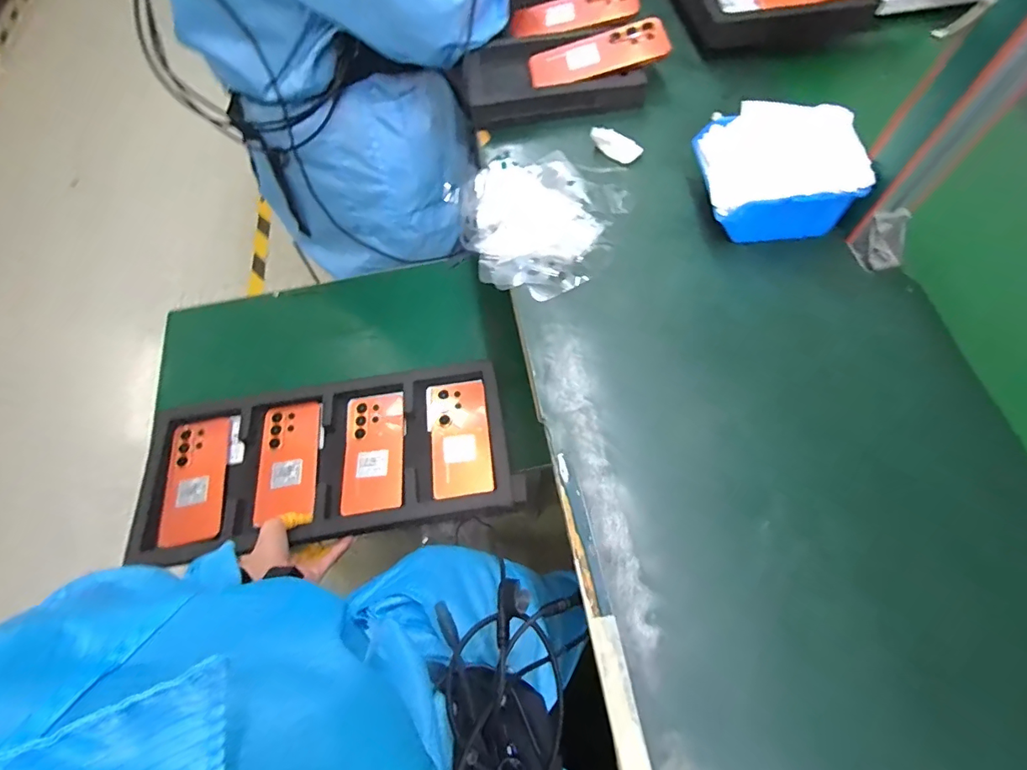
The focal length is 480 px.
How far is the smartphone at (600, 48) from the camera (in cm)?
61.4
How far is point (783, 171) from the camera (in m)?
0.46
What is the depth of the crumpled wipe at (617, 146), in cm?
56.9
